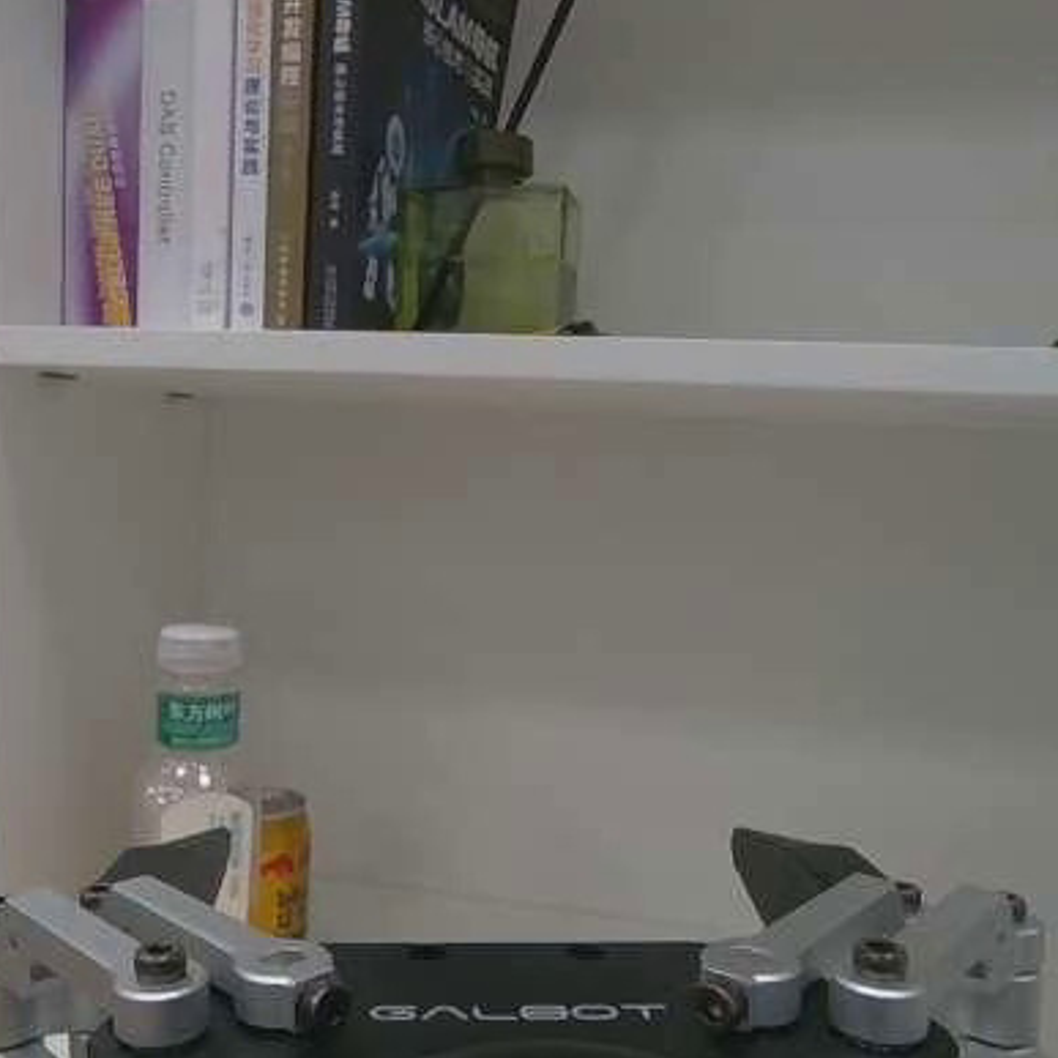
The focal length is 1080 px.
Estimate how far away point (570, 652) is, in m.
0.700
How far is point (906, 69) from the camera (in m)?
0.616
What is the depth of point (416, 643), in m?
0.724
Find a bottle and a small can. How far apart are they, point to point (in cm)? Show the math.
Bottle: pixel (493, 239), depth: about 55.7 cm
Small can: pixel (280, 887), depth: about 60.5 cm
Gap across the image: about 36.8 cm
Depth gap = 60.5 - 55.7 = 4.8 cm
Distance = sqrt(gap across the image^2 + depth gap^2) = sqrt(36.8^2 + 4.8^2) = 37.1 cm
